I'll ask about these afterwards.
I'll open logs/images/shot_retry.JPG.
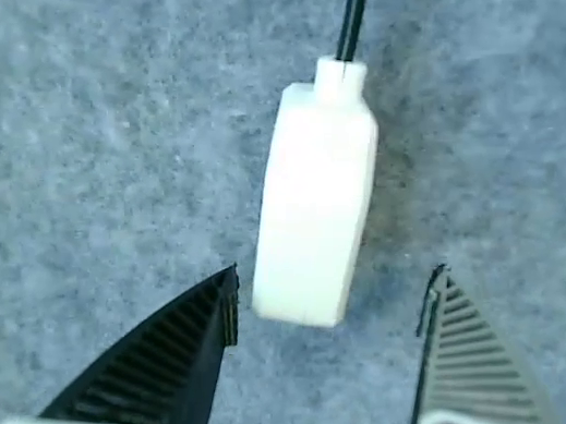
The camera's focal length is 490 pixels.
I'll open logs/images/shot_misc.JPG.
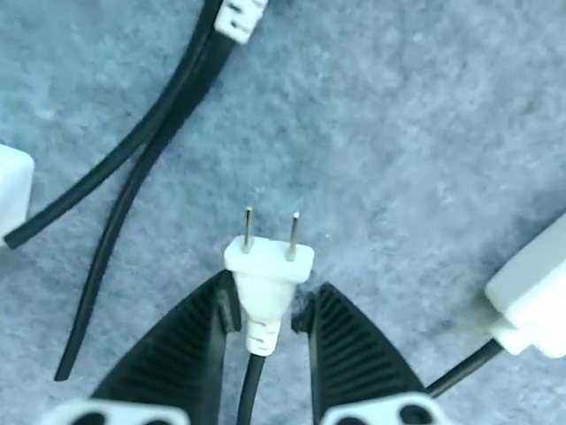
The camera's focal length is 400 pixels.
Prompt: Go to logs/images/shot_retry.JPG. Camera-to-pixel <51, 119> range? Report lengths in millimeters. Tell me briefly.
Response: I'd estimate 124 millimeters.

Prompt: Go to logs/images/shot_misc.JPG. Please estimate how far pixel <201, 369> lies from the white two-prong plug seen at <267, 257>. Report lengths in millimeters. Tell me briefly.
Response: The distance is about 32 millimeters.

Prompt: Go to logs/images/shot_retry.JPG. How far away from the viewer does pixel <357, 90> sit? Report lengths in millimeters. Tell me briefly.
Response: Pixel <357, 90> sits about 99 millimeters away.

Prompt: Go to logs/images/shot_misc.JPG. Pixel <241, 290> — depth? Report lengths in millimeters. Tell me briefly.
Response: 111 millimeters from the camera.

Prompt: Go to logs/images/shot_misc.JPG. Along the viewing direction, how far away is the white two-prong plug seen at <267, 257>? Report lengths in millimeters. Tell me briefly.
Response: Around 106 millimeters.

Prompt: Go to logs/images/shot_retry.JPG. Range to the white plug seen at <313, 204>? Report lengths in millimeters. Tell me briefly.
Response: Its depth is about 103 millimeters.

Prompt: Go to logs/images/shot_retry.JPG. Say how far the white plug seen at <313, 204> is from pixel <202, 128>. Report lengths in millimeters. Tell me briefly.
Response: It comes to 38 millimeters.

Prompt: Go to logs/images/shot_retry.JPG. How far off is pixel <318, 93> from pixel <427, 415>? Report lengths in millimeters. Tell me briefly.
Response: Roughly 62 millimeters in a straight line.

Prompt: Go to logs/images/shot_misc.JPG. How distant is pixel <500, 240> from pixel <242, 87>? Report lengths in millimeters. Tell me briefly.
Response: I get 97 millimeters.

